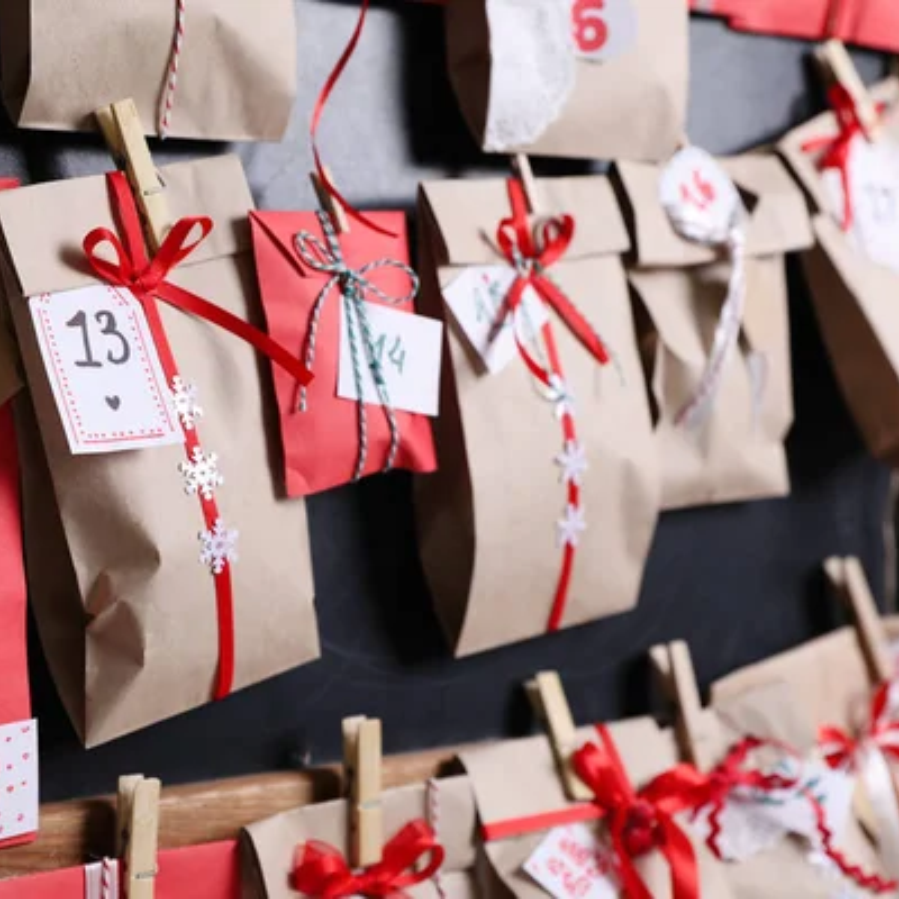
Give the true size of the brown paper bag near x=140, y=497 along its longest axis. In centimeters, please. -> roughly 18.3 cm
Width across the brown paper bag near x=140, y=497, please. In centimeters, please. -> roughly 8.3 cm
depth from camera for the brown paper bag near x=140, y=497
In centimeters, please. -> roughly 67.4 cm
